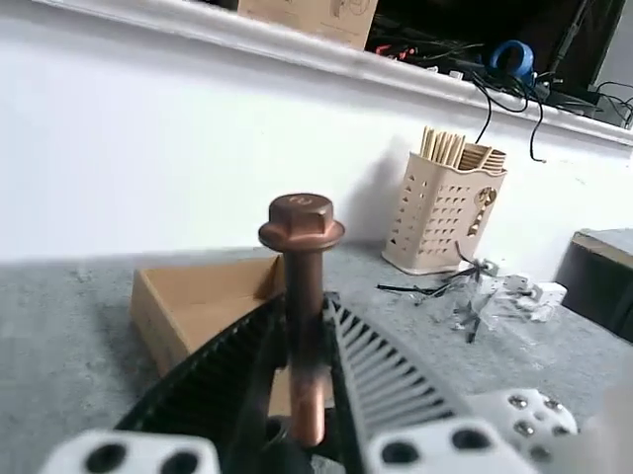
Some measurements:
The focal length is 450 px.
Operator: Is the perforated holder seen at column 445, row 212 farther from the camera than the bolt seen at column 303, row 296, or is it the other way around?
Robot: The perforated holder
Operator: Please determine whether pixel column 178, row 244 is closer to the camera than pixel column 470, row 152.
Robot: Yes
Operator: How much distance separates the camera from pixel column 600, row 62? Roughly is fine.
Robot: 1.29 m
Operator: Identify the one closer to the camera: pixel column 260, row 396 or pixel column 316, row 126.
Robot: Pixel column 260, row 396
Operator: From the camera, how far is pixel column 546, row 119? Roughly is fine.
Robot: 0.89 m
Operator: Let me know the depth of pixel column 324, row 102. Roughly is fine.
Robot: 0.57 m
